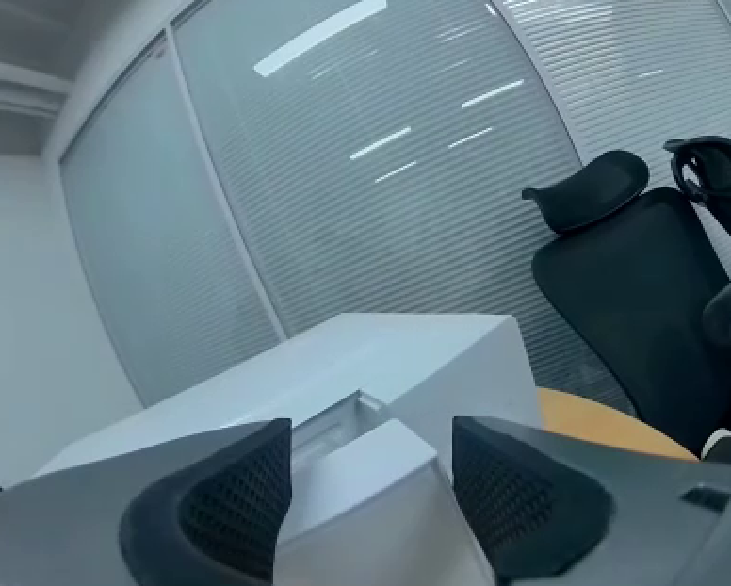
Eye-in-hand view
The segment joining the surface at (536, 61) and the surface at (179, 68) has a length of 125.0 cm.
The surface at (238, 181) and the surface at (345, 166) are 37.6 cm apart.
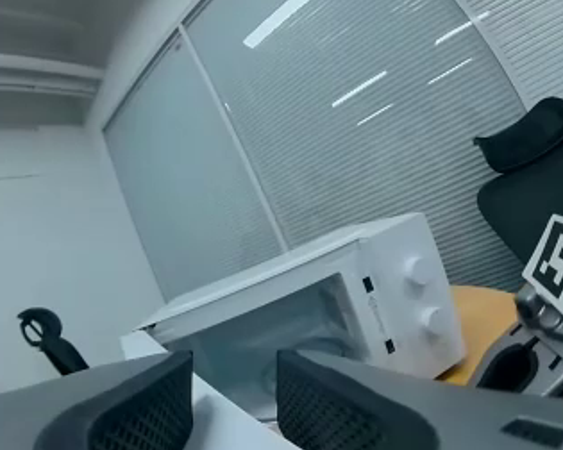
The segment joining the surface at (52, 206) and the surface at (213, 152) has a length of 119.6 cm.
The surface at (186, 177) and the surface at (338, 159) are 82.9 cm apart.
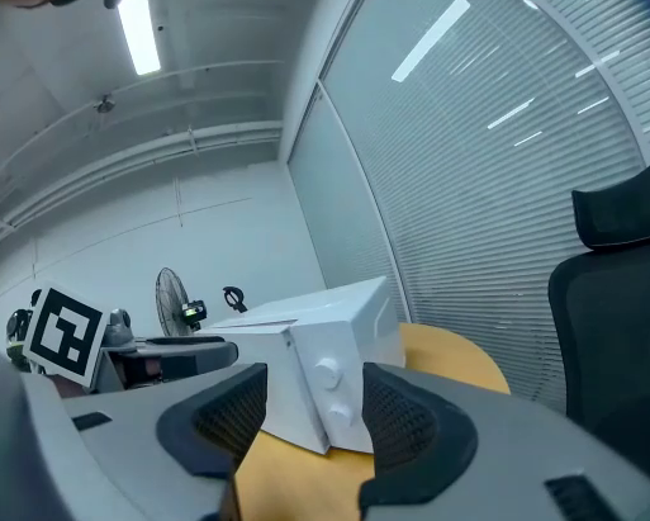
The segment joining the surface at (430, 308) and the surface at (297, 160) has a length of 172.2 cm.
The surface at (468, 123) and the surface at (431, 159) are 20.0 cm apart.
